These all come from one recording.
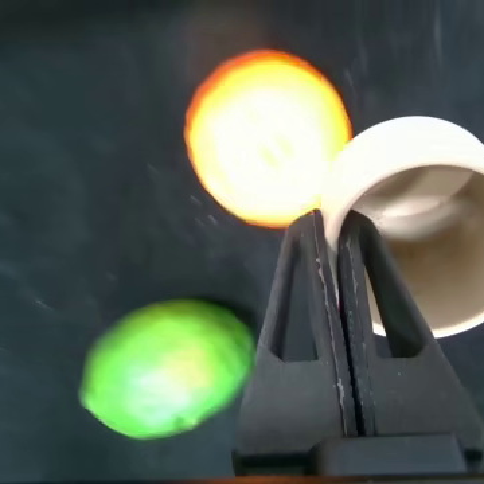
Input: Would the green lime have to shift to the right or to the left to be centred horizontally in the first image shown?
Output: right
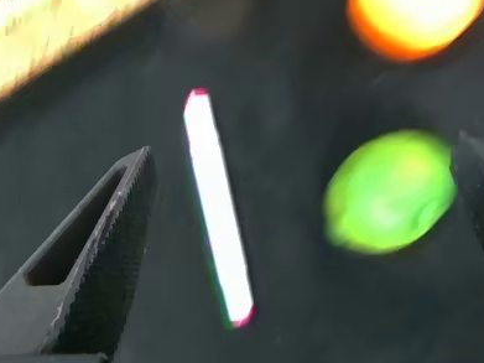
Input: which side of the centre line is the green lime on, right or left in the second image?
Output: right
